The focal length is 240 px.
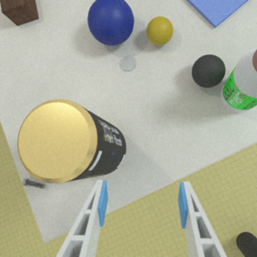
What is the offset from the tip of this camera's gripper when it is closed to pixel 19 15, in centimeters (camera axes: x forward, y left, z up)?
(18.8, 15.7, 19.0)

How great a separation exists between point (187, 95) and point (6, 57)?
25.9cm

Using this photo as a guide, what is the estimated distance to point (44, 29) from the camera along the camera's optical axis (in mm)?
343

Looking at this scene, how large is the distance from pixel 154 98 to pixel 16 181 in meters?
1.200

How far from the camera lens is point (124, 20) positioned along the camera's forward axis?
27.2 centimetres

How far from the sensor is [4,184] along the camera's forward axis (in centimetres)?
128.8

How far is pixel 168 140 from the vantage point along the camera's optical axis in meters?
0.288

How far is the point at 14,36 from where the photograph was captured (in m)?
0.351

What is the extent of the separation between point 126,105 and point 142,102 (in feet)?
0.069

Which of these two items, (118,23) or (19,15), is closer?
(118,23)

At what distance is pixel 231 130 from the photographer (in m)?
0.276

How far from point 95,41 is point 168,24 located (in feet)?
0.341

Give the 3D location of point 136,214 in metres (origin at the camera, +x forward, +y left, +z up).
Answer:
(1.137, -0.041, -0.411)

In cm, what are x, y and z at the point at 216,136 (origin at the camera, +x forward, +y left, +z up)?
(27.9, -10.4, -0.9)

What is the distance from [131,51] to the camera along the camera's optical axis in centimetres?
31.4

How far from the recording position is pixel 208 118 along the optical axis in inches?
11.15

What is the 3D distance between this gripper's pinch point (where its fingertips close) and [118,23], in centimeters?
20.1

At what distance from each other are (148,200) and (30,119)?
3.353 feet

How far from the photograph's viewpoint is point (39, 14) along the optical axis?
348 mm

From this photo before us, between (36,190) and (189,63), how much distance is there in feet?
0.831

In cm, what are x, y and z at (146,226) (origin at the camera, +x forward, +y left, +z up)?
(112.1, -8.5, -46.2)
